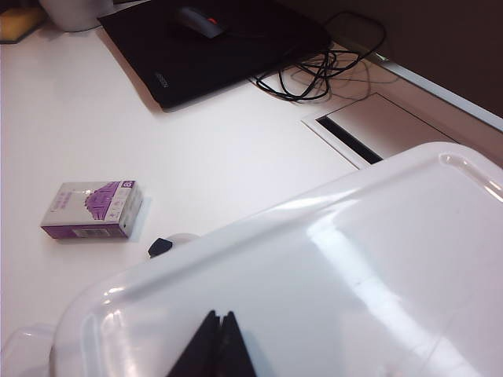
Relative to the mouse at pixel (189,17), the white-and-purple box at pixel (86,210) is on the left in the image.
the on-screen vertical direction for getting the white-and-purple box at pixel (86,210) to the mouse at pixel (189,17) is up
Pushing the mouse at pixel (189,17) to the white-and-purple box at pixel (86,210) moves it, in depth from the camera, closer
